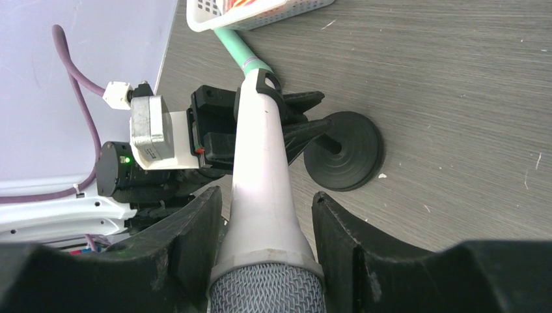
The point at x=507, y=143 sits 293 millimeters from the camera.
From where the picture was taken, the point at x=199, y=27 is about 450 millimeters away.
The point at x=27, y=203 appears at a camera distance of 295 millimeters.
The point at x=460, y=87 is more remote from the camera than the point at x=250, y=222 by 206 millimeters.
